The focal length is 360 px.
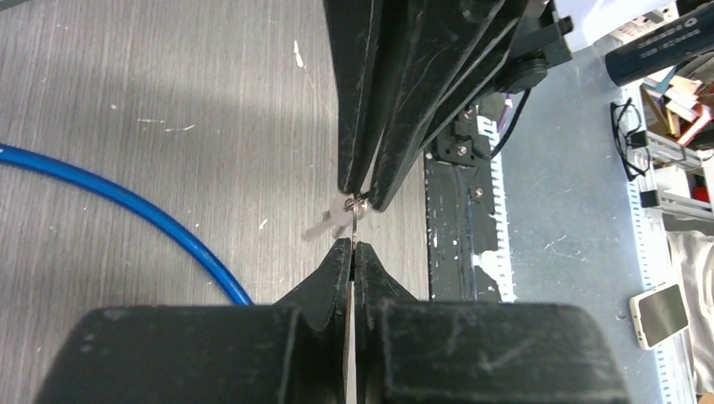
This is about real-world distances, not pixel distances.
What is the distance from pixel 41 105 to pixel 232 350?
0.984 ft

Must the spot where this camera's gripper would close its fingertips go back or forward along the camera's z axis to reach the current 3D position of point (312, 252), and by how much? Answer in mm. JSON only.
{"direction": "forward", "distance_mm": 171}

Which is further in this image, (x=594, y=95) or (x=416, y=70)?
(x=594, y=95)

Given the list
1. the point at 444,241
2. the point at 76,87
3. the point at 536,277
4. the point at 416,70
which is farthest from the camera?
the point at 536,277

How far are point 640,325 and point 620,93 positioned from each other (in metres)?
0.426

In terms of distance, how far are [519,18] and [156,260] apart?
0.861 ft

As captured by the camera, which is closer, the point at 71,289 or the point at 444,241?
the point at 71,289

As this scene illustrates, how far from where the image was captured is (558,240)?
0.504 m

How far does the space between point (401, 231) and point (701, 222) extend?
77.1 centimetres

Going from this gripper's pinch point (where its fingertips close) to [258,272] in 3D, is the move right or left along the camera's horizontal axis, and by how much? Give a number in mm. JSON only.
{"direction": "left", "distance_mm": 77}

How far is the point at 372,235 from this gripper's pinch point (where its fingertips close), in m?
0.207

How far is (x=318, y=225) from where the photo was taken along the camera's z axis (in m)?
0.328

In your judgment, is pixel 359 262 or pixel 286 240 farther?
pixel 286 240

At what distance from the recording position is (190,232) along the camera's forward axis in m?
0.269

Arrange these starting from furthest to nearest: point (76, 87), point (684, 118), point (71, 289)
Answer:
point (684, 118), point (76, 87), point (71, 289)

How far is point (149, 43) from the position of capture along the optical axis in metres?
0.283

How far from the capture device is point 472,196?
1.423 ft

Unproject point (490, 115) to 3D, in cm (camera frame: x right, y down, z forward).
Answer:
(17.6, -11.5, 47.8)

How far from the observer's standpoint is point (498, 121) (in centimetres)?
48.5

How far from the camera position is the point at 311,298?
8.5cm

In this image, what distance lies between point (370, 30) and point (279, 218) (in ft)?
0.755

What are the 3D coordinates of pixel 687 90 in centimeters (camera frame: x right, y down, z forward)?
(187.1, -63.6, 203.9)

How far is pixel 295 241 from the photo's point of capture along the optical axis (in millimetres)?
314

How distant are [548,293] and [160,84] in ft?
1.616

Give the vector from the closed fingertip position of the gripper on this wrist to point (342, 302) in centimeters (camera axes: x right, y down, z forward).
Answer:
(0.0, 0.5, -6.5)

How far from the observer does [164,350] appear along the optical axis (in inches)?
1.25

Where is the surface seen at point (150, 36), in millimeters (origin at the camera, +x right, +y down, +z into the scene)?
(-163, -131, 284)
